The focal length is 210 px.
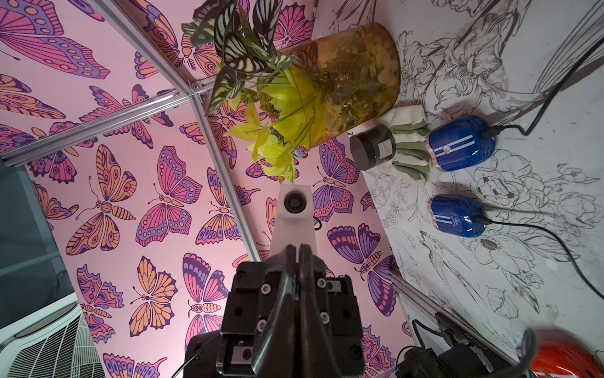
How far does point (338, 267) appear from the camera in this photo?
2.301 feet

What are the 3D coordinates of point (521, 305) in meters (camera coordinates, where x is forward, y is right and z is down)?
(0.277, 0.295, 0.147)

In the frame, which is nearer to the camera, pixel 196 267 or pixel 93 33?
pixel 93 33

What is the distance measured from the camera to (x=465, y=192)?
0.975 feet

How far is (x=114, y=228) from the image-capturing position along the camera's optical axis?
66.2cm

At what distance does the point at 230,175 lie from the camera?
2.245 ft

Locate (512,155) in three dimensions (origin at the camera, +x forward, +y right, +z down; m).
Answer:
(0.222, 0.227, -0.029)

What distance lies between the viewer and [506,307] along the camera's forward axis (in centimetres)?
30.0

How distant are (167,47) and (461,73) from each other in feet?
1.916

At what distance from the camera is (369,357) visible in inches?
27.94

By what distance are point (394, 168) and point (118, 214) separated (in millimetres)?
799

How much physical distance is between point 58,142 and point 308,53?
783mm

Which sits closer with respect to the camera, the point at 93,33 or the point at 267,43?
the point at 267,43

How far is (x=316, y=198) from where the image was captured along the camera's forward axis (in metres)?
0.699

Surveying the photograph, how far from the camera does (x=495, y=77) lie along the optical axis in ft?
0.691

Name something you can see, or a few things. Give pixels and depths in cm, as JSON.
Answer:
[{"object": "black jar", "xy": [372, 152], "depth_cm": 38.9}]

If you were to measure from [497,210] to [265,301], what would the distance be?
304 millimetres

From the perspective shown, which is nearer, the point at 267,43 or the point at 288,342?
the point at 288,342
